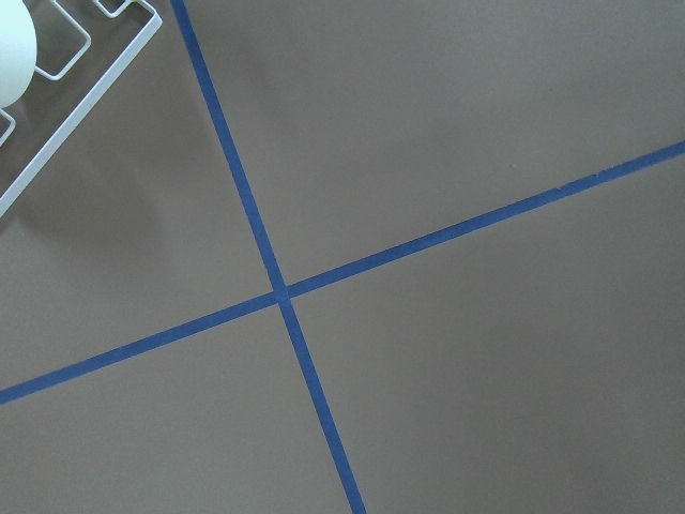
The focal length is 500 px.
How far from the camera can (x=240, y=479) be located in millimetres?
373

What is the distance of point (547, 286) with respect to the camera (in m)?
0.387

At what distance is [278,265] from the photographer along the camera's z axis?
38.4cm

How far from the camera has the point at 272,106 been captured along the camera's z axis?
39.2 cm

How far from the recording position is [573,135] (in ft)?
1.295

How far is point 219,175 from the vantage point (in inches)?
15.25

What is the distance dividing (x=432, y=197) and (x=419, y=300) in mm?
81

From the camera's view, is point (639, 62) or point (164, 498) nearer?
point (164, 498)

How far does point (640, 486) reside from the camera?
1.240 ft

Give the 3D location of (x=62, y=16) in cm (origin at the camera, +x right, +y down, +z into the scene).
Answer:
(-22.1, -19.2, 39.0)

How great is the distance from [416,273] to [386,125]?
0.119 meters

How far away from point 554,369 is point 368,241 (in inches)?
6.84

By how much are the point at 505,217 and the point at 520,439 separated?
0.170m

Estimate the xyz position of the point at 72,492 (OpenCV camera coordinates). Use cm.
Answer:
(-20.2, 17.3, 37.0)

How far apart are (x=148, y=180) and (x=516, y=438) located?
345mm

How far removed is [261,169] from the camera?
1.274ft

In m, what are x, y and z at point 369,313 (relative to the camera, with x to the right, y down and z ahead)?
(0.021, 0.041, 0.383)

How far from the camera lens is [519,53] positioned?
39.8 cm

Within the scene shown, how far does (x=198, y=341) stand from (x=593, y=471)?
0.317 meters

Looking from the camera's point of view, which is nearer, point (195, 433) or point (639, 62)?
point (195, 433)

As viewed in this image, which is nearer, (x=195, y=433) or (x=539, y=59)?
(x=195, y=433)
